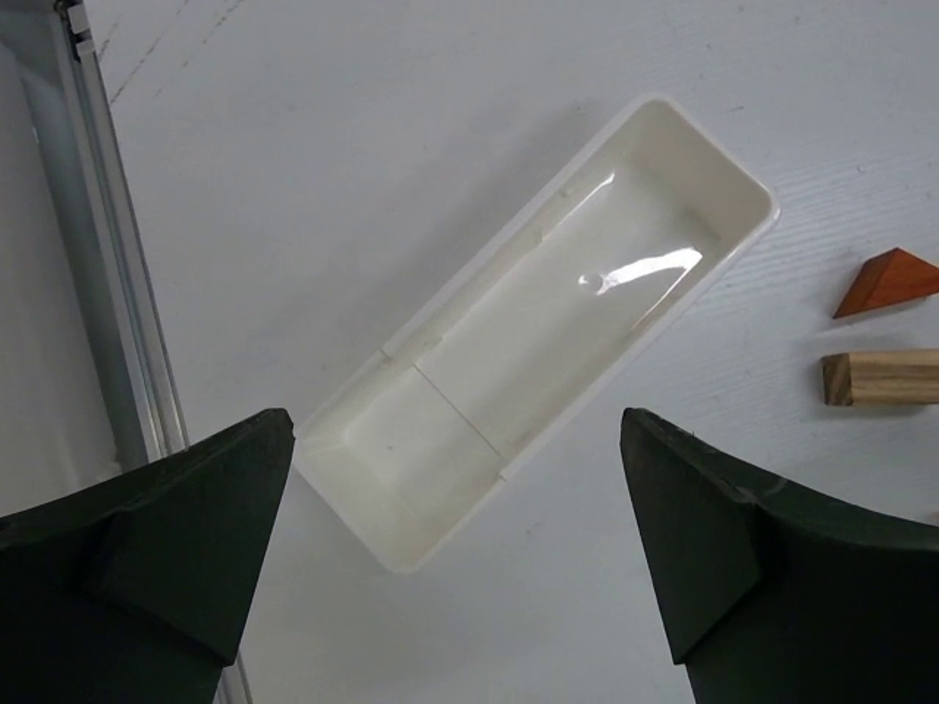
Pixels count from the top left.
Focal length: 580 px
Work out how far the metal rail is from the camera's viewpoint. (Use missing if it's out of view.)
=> 444 millimeters
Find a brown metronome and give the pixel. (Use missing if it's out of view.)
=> missing
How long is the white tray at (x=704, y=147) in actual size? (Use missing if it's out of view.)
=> 276 millimeters
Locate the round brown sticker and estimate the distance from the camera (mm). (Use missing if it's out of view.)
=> missing
